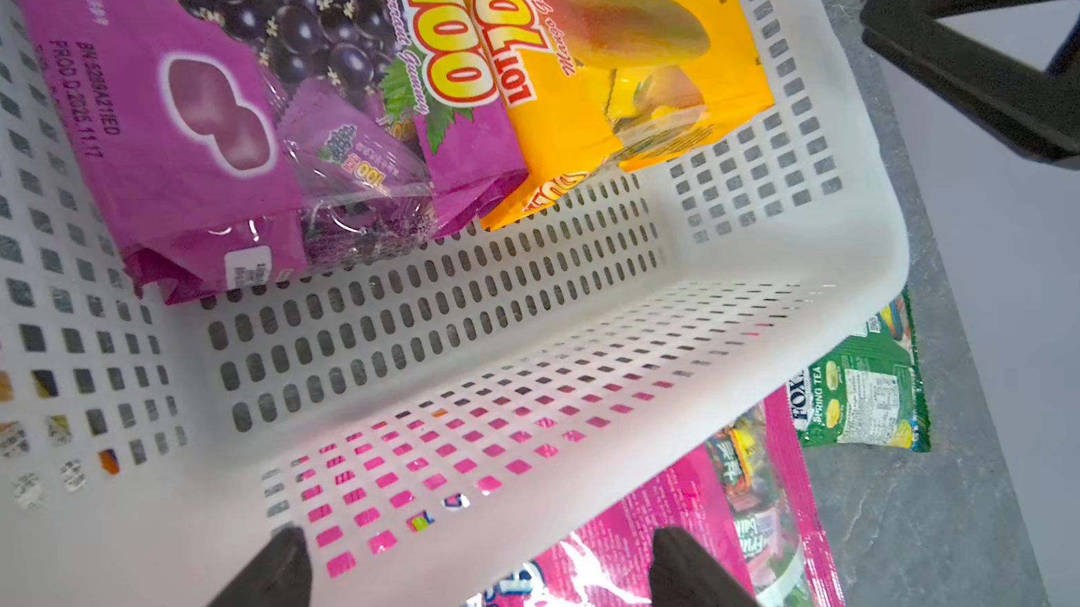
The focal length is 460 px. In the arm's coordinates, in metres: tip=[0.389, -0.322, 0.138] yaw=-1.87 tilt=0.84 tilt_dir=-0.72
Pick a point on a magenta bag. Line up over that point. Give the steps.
Magenta bag: pixel (595, 597)
Spot straight below the gripper: (446, 537)
Offset right in the picture ≈ 0.094 m
Offset up in the picture ≈ -0.040 m
Picture right, in the arm's axes = (cos(yaw), sin(yaw)) = (cos(-1.87), sin(-1.87)) = (-0.295, -0.956)
Picture up, in the arm's axes = (-sin(yaw), cos(yaw)) = (0.956, -0.295)
Move = offset right × picture right + offset up × picture up = 0.094 × (-0.295, -0.956) + (-0.040) × (0.956, -0.295) = (-0.066, -0.078) m
Goal = tip + move = (0.389, -0.322) + (-0.066, -0.078) = (0.323, -0.400) m
Distance to move = √((-0.066)² + (-0.078)²) = 0.102 m
Lined up before moving (within 0.02 m)? 0.102 ≥ 0.02, so no
